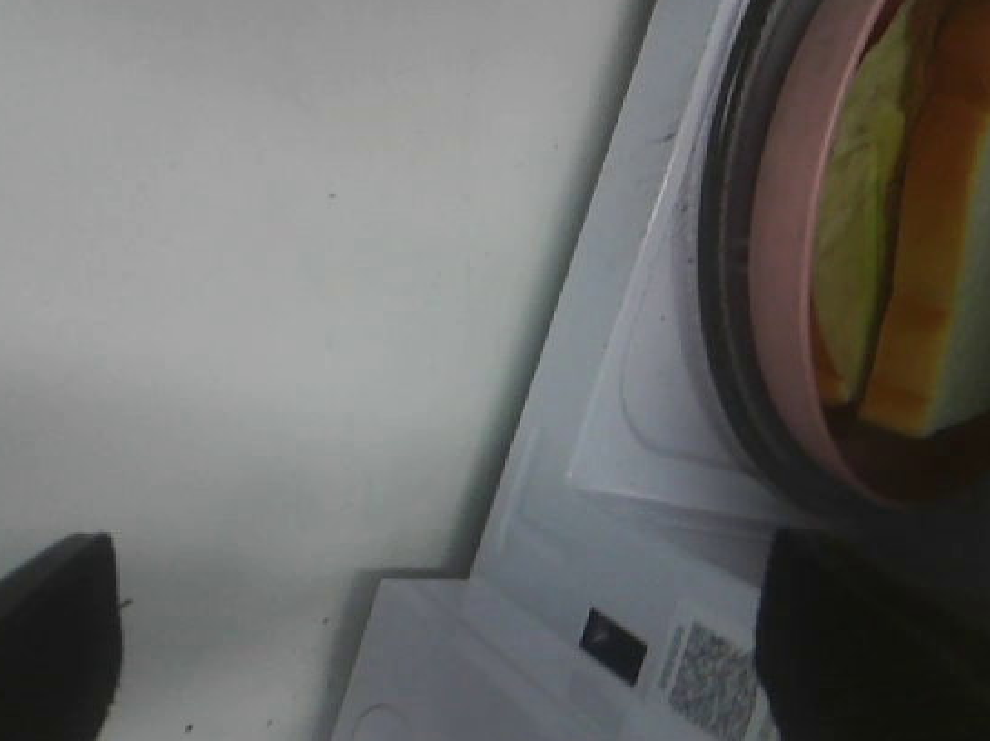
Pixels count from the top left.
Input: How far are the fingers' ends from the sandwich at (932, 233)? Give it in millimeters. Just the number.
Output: 231
